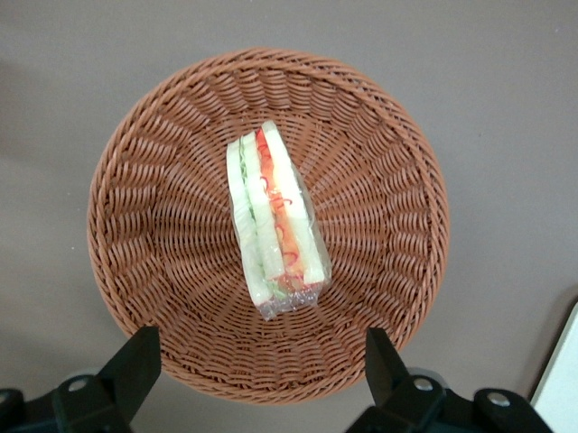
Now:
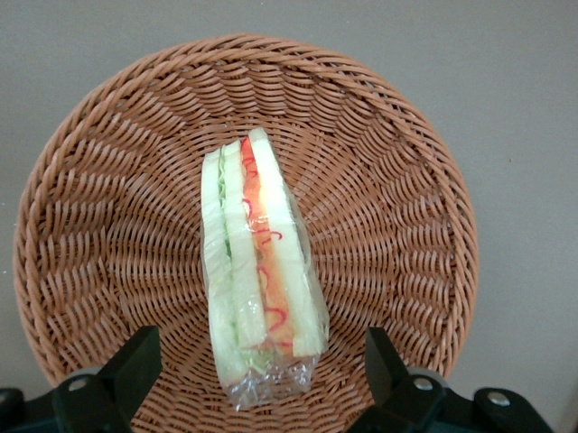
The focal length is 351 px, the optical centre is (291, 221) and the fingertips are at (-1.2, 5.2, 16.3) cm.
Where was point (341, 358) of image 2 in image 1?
[345, 305]
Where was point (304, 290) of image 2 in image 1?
[310, 238]
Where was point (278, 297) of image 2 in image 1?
[291, 244]
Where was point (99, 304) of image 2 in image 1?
[150, 269]
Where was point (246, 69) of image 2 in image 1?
[257, 75]
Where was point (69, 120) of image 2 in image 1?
[124, 123]
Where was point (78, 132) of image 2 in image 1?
[131, 132]
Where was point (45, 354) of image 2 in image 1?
[115, 305]
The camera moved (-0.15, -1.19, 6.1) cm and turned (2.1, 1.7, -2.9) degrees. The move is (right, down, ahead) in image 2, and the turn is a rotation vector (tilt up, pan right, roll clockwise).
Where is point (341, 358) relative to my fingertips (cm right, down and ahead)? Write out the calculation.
Match in image 1: (345, 305)
Lens distortion: small
Corrected for the turn = (345, 305) rotated by (-2.1, -1.7, 2.9) degrees = (330, 321)
Shift in y = 321 - 358 = -37 px
Pixels from centre = 321 - 221 = 100 px
Depth = (focal length * move down - pixels from centre * move ahead) / shift = (351 * (-1.19) - 100 * 6.1) / (-37) = (-417.69 - 610) / (-37) = -1027.69 / (-37) = 27.8 cm
Right of the camera = (x - centre x) * depth / focal length = (341 - 291) * 27.8 / 351 = 4.0 cm
Down from the camera = (y - centre y) * depth / focal length = (358 - 221) * 27.8 / 351 = 10.9 cm
From the fingertips = (right, down, depth) - fingertips = (4.0, 10.9, 27.8) - (-1.2, 5.2, 16.3) = (5.2, 5.7, 11.5) cm
Would closing now pinch that exact spot? no
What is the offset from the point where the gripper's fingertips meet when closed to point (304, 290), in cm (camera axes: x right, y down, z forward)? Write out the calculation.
Match in image 1: (310, 238)
Lens distortion: small
Corrected for the turn = (310, 238) rotated by (-2.1, -1.7, 2.9) degrees = (298, 252)
Shift in y = 252 - 290 = -38 px
Pixels from centre = 252 - 221 = 31 px
Depth = (focal length * move down - pixels from centre * move ahead) / shift = (351 * (-1.19) - 31 * 6.1) / (-38) = (-417.69 - 189.1) / (-38) = -606.79 / (-38) = 16.0 cm
Right of the camera = (x - centre x) * depth / focal length = (304 - 291) * 16.0 / 351 = 0.6 cm
Down from the camera = (y - centre y) * depth / focal length = (290 - 221) * 16.0 / 351 = 3.1 cm
From the fingertips = (right, down, depth) - fingertips = (0.6, 3.1, 16.0) - (-1.2, 5.2, 16.3) = (1.8, -2.1, -0.3) cm
Would closing now pinch that exact spot? no
